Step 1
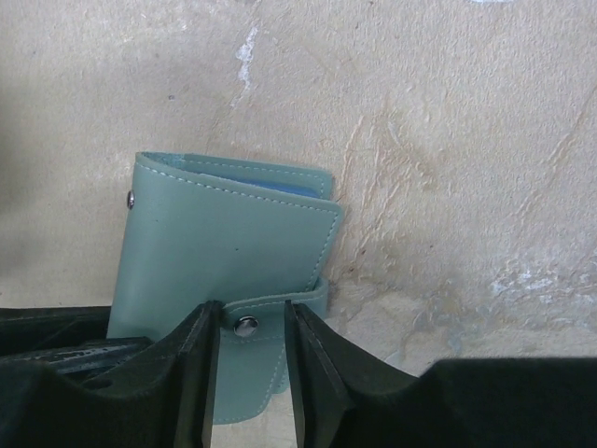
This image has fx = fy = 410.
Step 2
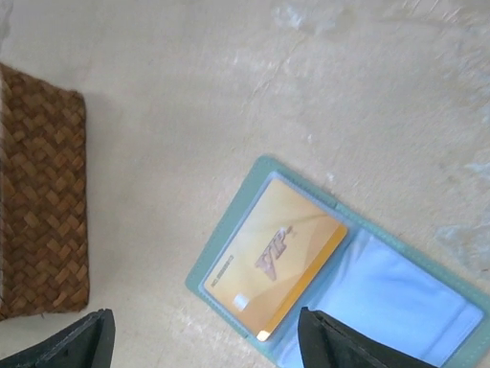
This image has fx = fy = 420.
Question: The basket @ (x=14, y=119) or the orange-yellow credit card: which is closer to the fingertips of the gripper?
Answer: The orange-yellow credit card.

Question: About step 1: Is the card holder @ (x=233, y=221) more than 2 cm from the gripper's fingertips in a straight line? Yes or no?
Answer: Yes.

